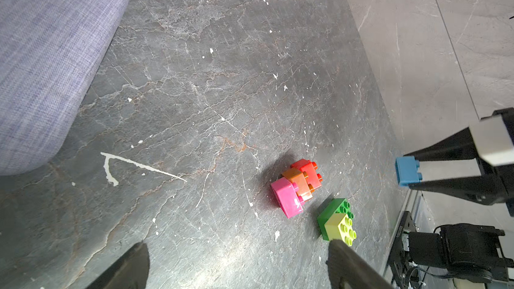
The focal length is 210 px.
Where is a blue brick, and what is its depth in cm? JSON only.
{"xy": [407, 171], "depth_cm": 26.6}
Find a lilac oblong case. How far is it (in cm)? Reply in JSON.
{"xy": [18, 68], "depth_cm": 10.4}
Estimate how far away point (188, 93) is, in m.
0.207
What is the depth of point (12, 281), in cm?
11.2
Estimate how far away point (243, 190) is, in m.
0.223
